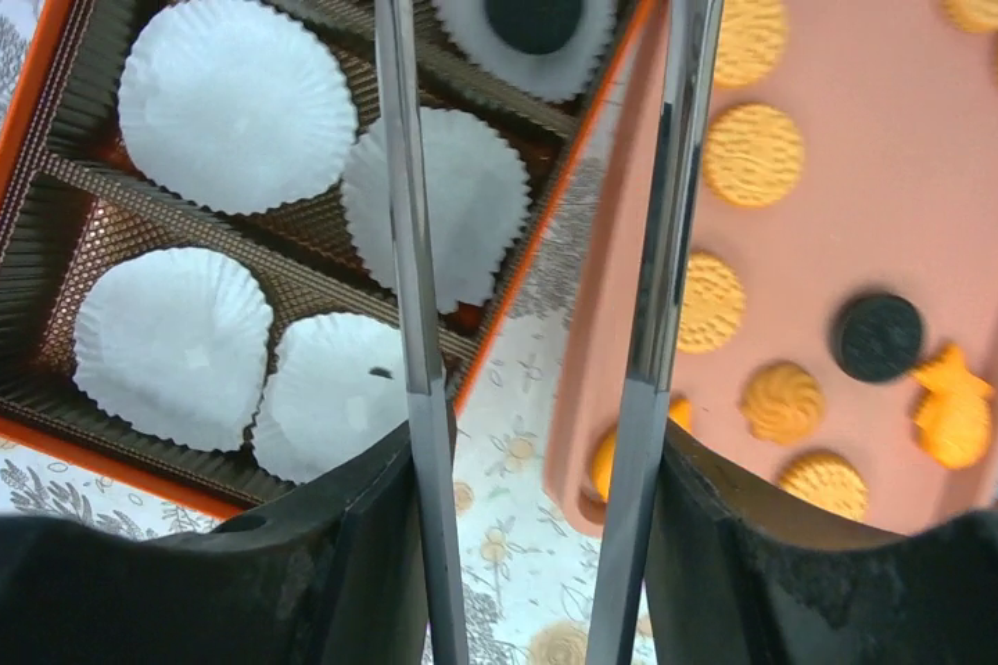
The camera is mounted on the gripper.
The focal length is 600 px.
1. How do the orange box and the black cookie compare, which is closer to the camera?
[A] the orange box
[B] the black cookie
A
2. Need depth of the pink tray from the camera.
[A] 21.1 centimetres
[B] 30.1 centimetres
B
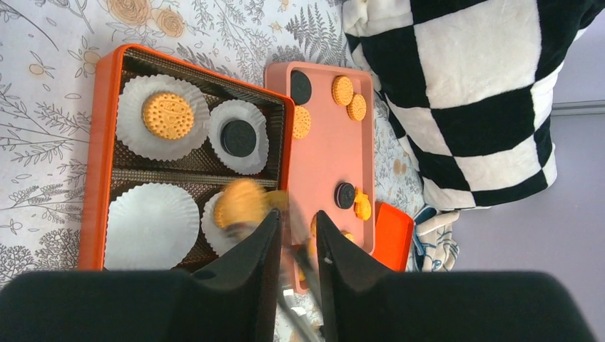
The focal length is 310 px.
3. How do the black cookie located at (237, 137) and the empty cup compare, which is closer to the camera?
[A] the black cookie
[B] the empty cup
B
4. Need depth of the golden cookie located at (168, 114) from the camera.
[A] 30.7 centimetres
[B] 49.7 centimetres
A
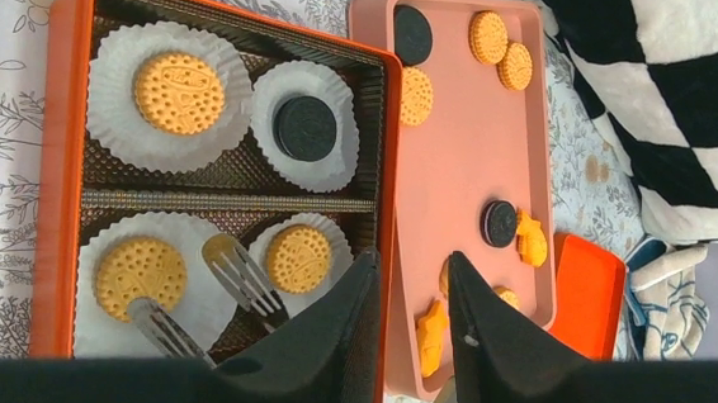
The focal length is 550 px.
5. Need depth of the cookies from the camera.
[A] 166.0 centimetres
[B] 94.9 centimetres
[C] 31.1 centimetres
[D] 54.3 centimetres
C
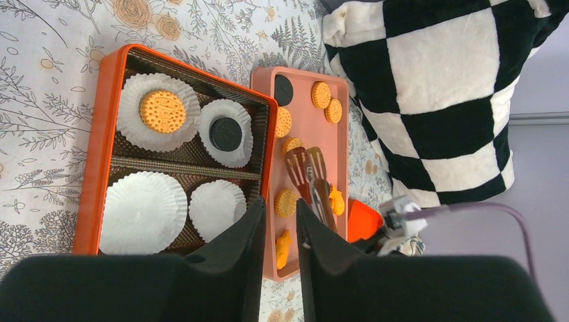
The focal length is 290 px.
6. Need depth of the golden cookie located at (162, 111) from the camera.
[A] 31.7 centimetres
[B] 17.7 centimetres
A
